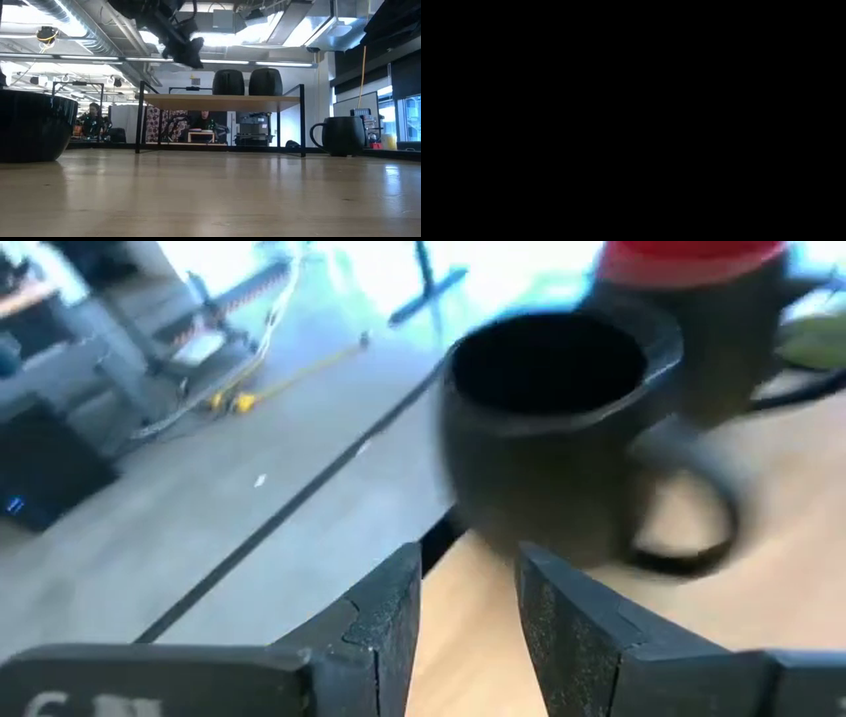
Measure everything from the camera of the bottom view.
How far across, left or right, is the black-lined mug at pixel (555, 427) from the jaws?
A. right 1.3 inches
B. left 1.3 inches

A

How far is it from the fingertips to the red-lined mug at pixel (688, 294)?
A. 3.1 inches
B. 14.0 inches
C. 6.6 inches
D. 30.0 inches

C

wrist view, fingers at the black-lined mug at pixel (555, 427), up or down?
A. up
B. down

A

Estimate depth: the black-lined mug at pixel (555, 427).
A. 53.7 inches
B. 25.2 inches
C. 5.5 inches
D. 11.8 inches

C

